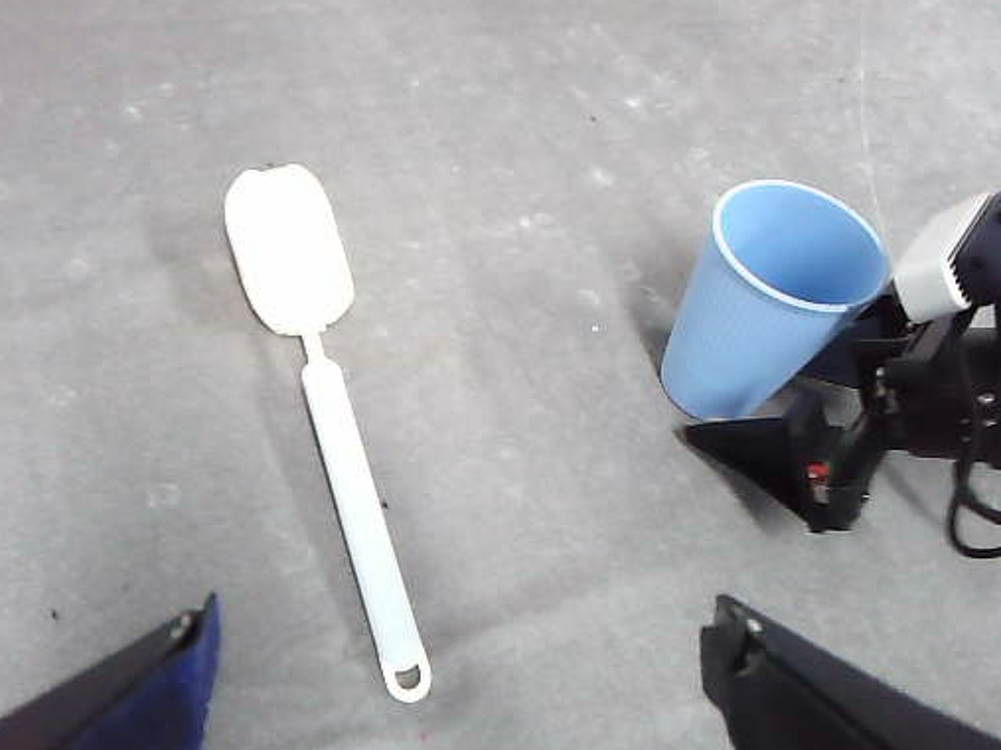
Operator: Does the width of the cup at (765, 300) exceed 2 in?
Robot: Yes
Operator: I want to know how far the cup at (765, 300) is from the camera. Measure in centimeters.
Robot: 39.4 cm
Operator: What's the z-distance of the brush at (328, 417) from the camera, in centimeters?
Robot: 41.8 cm
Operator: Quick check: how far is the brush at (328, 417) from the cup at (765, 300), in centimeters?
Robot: 20.3 cm
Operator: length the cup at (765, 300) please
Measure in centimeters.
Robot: 12.2 cm
